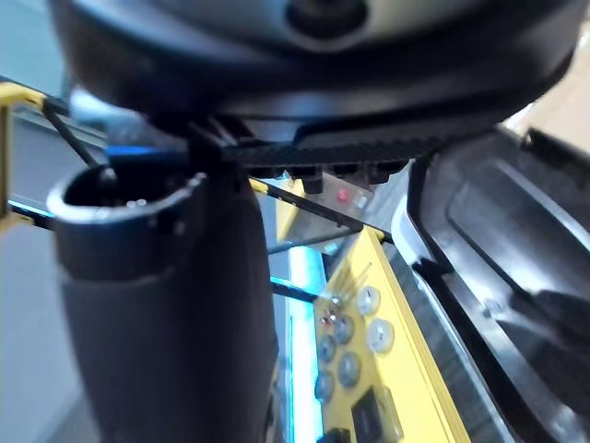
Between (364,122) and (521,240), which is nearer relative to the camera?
(364,122)

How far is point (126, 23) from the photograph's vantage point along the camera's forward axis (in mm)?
40

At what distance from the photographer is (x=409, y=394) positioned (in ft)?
2.05

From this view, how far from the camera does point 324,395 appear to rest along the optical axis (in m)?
0.84

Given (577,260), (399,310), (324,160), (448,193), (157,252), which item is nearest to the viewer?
(157,252)

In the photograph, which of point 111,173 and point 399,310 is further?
point 399,310

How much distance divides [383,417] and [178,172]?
2.545 ft

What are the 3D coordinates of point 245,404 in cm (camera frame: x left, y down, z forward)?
(1.3, 4.0, 6.4)

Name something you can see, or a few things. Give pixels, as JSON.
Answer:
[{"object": "housing", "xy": [498, 240]}]

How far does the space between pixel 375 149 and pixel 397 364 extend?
744mm

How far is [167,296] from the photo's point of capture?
0.05m

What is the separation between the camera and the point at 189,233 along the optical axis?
0.05 metres

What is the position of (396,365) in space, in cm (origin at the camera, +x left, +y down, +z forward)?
(-23.1, 33.4, 68.4)

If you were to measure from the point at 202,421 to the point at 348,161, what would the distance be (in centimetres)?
6.6

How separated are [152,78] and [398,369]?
770 mm

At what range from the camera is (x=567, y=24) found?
0.135 feet

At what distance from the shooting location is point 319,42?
0.04 m

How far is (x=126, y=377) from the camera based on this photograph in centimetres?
5.1
